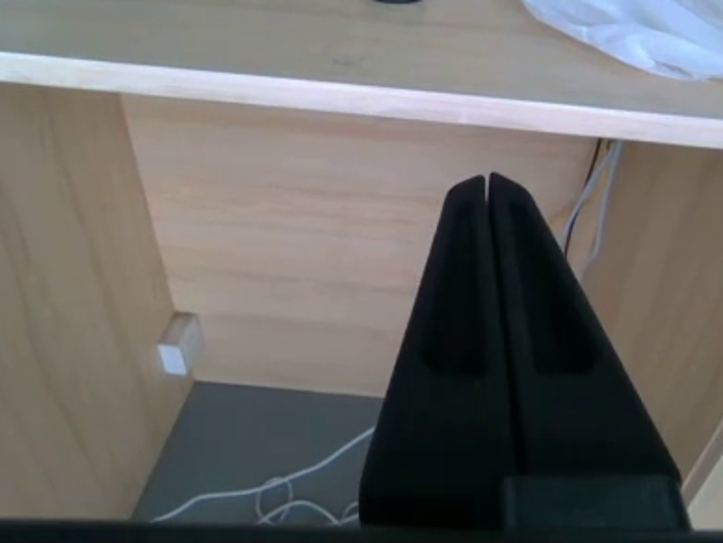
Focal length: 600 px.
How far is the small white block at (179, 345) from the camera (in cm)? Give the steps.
Actual size: about 12.2 cm
Opposite edges: (168, 375), (191, 314)
Apparent size = sqrt((191 - 168)^2 + (375 - 314)^2) = 65 px
Depth = focal length * actual size / apparent size = 600 * 12.2 / 65 = 112.6 cm
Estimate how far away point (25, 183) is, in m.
0.714
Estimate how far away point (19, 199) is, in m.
0.707
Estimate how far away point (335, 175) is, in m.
0.945
